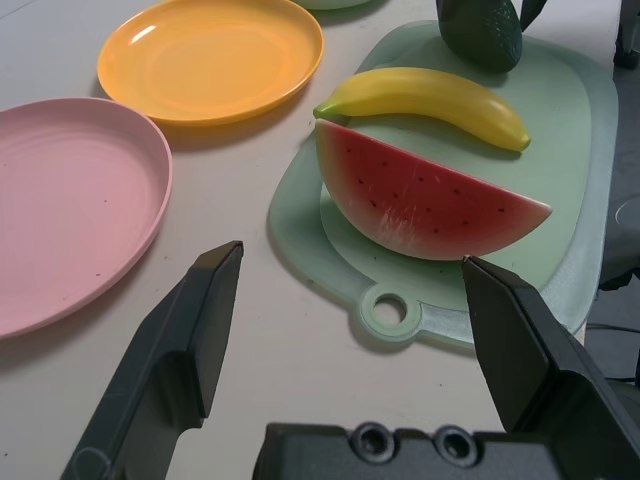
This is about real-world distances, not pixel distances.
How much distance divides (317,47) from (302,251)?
0.213 metres

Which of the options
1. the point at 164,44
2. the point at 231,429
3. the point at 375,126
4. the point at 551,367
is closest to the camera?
the point at 551,367

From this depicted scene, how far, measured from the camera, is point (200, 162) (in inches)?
11.68

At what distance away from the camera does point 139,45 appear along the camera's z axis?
0.372 metres

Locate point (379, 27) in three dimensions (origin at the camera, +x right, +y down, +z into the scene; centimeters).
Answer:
(6.1, -21.9, 40.0)

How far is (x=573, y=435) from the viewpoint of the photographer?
0.078 metres

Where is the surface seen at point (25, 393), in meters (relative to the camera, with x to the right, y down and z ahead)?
(-0.155, 0.080, 0.206)

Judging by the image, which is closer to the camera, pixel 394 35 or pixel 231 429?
pixel 231 429

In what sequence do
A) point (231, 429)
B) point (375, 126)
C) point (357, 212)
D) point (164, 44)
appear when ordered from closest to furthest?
point (231, 429), point (357, 212), point (375, 126), point (164, 44)

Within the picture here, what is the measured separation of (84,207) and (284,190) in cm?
13.8

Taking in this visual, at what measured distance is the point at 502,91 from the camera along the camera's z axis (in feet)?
1.098

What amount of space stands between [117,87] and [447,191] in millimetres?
288

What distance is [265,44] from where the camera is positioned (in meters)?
0.380

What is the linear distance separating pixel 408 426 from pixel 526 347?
0.122 m

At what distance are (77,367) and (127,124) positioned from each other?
177mm

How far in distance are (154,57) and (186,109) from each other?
91mm

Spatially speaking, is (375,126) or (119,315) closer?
(119,315)

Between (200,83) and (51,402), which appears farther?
(200,83)

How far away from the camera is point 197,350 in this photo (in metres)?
0.082

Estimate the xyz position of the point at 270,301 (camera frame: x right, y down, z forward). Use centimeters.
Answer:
(-2.9, 3.4, 23.0)

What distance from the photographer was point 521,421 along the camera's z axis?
88 millimetres

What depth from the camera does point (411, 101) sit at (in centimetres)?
30.4

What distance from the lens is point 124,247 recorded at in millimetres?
249
